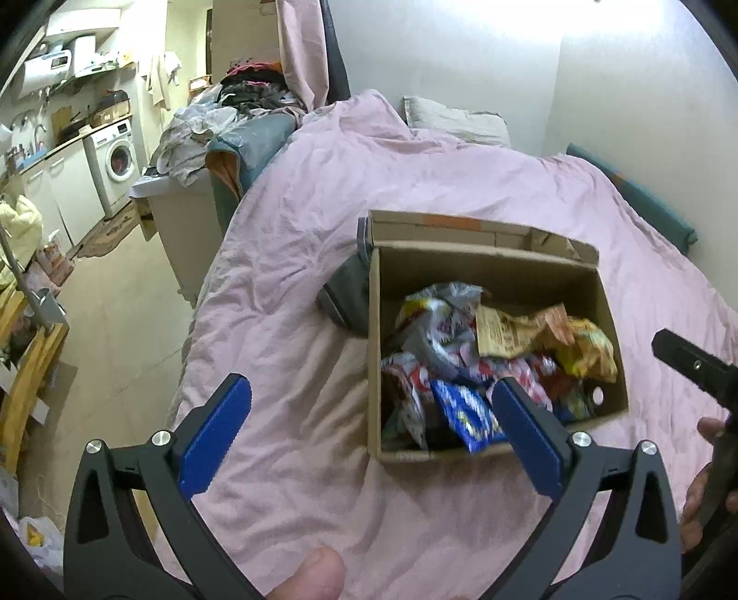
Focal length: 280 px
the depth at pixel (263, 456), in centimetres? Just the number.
22.4
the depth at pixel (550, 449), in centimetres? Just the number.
6.0
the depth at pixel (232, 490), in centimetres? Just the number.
19.0
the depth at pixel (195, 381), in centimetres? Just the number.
27.8
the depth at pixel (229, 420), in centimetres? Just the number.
8.6
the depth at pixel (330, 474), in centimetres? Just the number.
22.2
